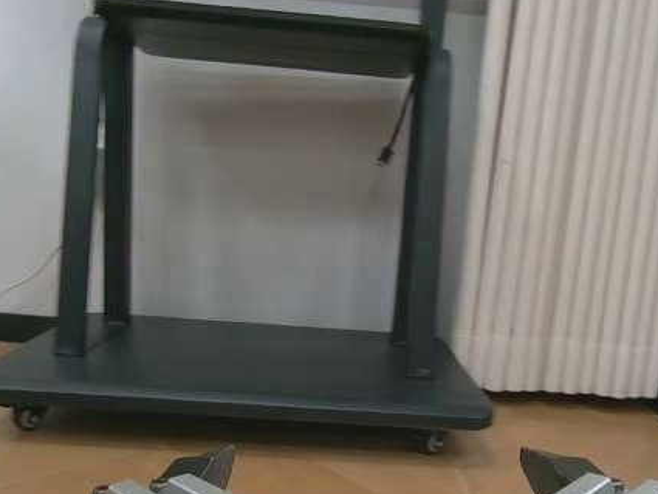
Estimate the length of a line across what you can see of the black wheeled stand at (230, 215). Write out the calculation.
Real size ≈ 55.1 cm
Edge pixels: (230, 8), (230, 415)
Apparent size = 415 - 8 = 407 px
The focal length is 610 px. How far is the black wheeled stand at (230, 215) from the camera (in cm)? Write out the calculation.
Depth = focal length · real size / apparent size = 610 · 55.1 / 407 = 82.6 cm
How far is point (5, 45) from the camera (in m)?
1.11
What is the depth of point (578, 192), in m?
1.03
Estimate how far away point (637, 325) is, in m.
1.06
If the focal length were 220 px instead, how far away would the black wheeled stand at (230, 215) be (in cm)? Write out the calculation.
Depth = focal length · real size / apparent size = 220 · 55.1 / 407 = 29.8 cm
